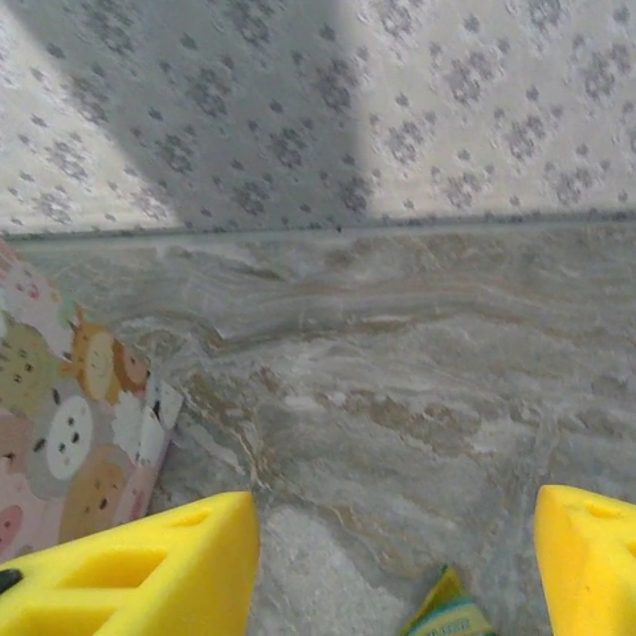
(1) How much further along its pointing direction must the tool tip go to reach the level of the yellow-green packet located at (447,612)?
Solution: about 15.9 centimetres
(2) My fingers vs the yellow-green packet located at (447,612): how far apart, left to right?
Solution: 3.7 centimetres right
